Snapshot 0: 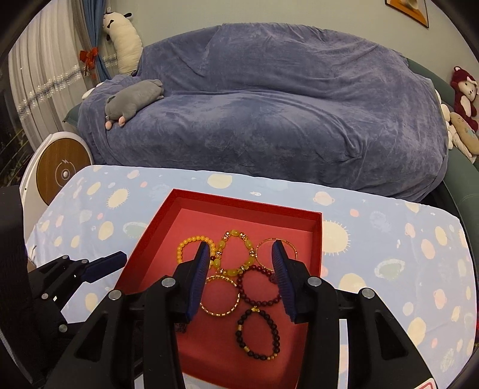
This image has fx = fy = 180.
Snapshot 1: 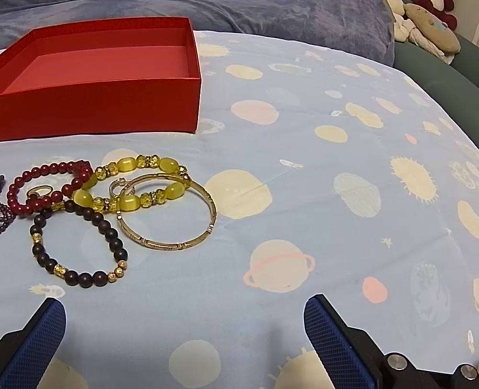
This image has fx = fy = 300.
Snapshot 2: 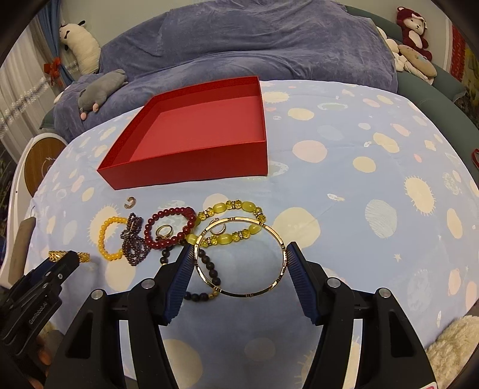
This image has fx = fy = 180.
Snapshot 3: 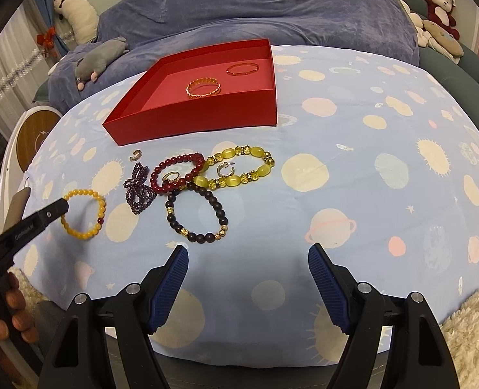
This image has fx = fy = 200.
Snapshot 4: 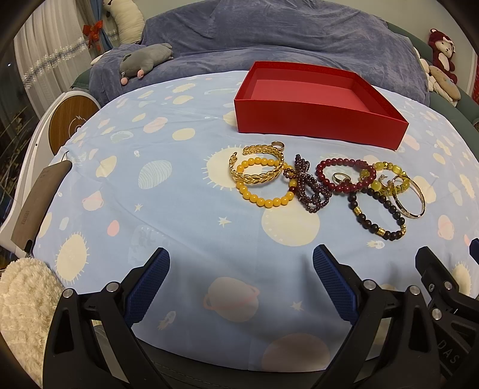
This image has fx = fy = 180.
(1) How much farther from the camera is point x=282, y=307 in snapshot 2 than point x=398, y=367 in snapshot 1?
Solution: 7 cm
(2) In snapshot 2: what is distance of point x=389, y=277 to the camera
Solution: 12 cm
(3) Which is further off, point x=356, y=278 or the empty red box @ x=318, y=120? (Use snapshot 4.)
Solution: the empty red box @ x=318, y=120
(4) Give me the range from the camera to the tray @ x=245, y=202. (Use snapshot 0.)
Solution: 27 cm
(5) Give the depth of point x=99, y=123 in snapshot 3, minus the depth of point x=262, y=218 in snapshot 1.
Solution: 14 cm
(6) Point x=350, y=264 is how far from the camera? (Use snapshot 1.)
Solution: 18 cm
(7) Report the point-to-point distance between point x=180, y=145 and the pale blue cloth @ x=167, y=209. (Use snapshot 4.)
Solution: 10 cm
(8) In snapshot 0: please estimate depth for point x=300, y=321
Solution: 6 cm
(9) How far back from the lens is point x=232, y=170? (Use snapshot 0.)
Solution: 85 cm
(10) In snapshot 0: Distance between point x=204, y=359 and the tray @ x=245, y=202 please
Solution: 23 cm
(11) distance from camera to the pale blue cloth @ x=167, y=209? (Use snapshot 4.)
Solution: 17 cm
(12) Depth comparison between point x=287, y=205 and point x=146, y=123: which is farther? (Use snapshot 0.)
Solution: point x=146, y=123
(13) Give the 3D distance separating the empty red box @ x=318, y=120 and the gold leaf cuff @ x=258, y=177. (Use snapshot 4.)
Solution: 11 cm
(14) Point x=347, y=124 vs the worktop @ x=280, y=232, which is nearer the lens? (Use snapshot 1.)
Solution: the worktop @ x=280, y=232
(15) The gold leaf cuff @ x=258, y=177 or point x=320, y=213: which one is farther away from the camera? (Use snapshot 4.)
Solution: the gold leaf cuff @ x=258, y=177
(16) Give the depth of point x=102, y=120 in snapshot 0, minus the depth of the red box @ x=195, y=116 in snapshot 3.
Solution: 61 cm
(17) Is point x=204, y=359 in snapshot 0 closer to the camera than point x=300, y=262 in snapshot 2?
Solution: no
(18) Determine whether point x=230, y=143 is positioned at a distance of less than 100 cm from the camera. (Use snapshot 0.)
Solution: yes
